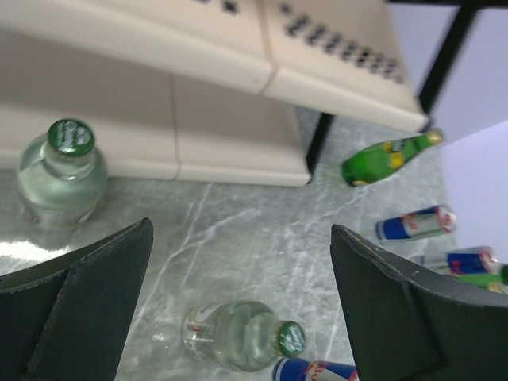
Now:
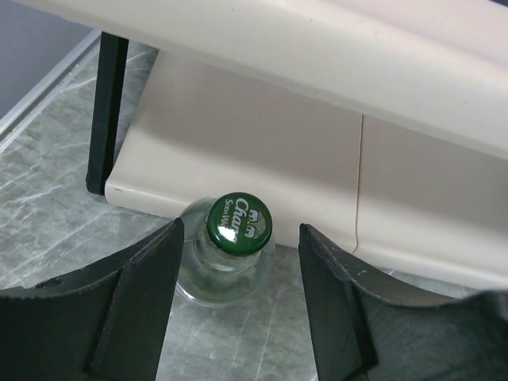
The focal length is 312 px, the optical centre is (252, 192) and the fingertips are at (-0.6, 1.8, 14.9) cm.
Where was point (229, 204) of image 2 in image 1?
[61, 126]
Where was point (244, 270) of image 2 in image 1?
[86, 175]
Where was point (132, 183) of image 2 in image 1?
out of view
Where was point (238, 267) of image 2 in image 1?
[80, 173]
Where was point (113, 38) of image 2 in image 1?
out of view
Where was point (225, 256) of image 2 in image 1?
[67, 161]
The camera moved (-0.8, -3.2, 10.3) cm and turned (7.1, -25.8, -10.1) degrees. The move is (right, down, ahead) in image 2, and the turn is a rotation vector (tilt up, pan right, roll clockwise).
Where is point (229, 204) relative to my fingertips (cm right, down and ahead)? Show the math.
In image 1: (61, 126)
Lens distortion: small
With the camera's turn undone = (61, 126) rotated by (-7.1, 25.8, 10.1) degrees = (231, 156)
Shift in y = 156 - 204 = -48 px
Pixels from centre = 156 - 192 = -36 px
Depth = (focal length · move down - pixels from centre · move ahead) / shift = (312 · (-3.2) - (-36) · 10.3) / (-48) = (-998.4 - (-370.8)) / (-48) = -627.6 / (-48) = 13.1 cm
Right of the camera = (x - centre x) · depth / focal length = (229 - 252) · 13.1 / 312 = -1.0 cm
Down from the camera = (y - centre y) · depth / focal length = (204 - 192) · 13.1 / 312 = 0.5 cm
From the fingertips = (right, down, depth) - fingertips = (-1.0, 0.5, 13.1) - (-0.6, 1.8, 14.9) = (-0.4, -1.3, -1.8) cm
Is that point where the fingertips would close? no
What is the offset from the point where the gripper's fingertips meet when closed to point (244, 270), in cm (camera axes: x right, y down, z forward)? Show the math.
In image 1: (86, 175)
Lens distortion: small
With the camera's turn undone = (86, 175) rotated by (-7.1, 25.8, 10.1) degrees = (241, 200)
Shift in y = 200 - 270 = -70 px
Pixels from centre = 200 - 192 = 8 px
Depth = (focal length · move down - pixels from centre · move ahead) / shift = (312 · (-3.2) - 8 · 10.3) / (-70) = (-998.4 - 82.4) / (-70) = -1080.8 / (-70) = 15.4 cm
Right of the camera = (x - centre x) · depth / focal length = (244 - 252) · 15.4 / 312 = -0.4 cm
Down from the camera = (y - centre y) · depth / focal length = (270 - 192) · 15.4 / 312 = 3.9 cm
From the fingertips = (right, down, depth) - fingertips = (-0.4, 3.9, 15.4) - (-0.6, 1.8, 14.9) = (0.2, 2.1, 0.5) cm
Is that point where the fingertips would close? maybe
